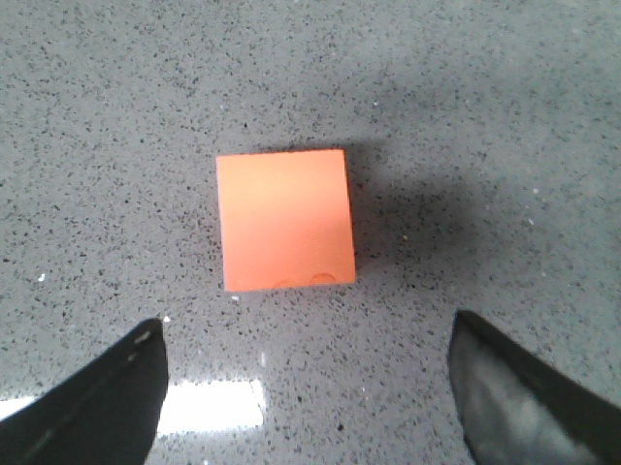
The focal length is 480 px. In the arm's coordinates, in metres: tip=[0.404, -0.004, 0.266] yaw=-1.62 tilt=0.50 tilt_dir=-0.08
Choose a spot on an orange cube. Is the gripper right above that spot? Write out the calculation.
Orange cube: at (285, 218)
Where the gripper would land: (313, 316)
Error right in the picture ≈ -0.012 m
Error up in the picture ≈ 0.047 m
Picture right, in the arm's axes = (cos(yaw), sin(yaw)) = (cos(-1.62), sin(-1.62)) = (-0.049, -0.999)
Picture up, in the arm's axes = (-sin(yaw), cos(yaw)) = (0.999, -0.049)
Move = error right × picture right + error up × picture up = -0.012 × (-0.049, -0.999) + 0.047 × (0.999, -0.049) = (0.048, 0.010) m
New position = tip + move = (0.404, -0.004) + (0.048, 0.010) = (0.452, 0.006) m
Length of the move = √(0.048² + 0.010²) = 0.049 m
Lined up (within 0.02 m)? 0.049 ≥ 0.02, so no
